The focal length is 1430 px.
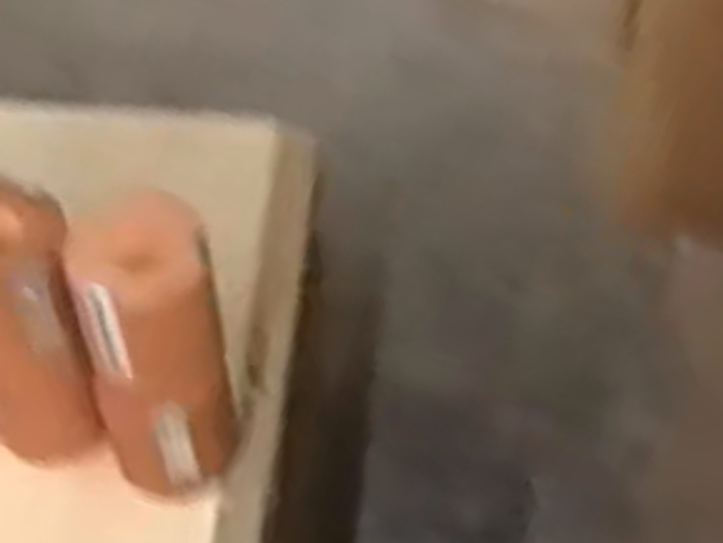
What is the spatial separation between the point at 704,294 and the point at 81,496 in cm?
73.0

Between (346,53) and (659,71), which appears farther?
(346,53)

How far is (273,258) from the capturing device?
1.004m

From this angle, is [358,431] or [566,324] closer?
[358,431]

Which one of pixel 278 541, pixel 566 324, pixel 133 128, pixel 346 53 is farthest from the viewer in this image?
pixel 346 53

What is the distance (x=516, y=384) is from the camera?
1455mm

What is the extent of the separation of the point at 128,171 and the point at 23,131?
0.088 meters

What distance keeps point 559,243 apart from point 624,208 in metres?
0.079

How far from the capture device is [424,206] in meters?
1.544

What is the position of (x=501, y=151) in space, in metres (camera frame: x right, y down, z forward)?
(0.149, -0.128, 1.526)

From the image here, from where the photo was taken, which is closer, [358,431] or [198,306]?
[198,306]

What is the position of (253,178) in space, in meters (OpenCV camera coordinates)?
(-0.076, -0.066, 1.019)

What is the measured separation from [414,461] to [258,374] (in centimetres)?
42.7

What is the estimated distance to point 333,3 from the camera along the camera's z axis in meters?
1.882

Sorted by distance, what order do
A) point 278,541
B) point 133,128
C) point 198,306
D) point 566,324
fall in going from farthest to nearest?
point 566,324 > point 278,541 > point 133,128 > point 198,306

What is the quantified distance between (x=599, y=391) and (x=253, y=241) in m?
0.544

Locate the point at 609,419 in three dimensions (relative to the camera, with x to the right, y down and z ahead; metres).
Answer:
(0.245, 0.146, 1.410)

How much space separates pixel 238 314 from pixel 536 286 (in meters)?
0.575

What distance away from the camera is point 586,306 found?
146.4 cm

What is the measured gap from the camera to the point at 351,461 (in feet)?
4.283

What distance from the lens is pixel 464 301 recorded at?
1504 mm

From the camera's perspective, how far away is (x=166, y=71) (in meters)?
1.815

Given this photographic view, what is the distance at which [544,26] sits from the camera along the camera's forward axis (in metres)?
1.821
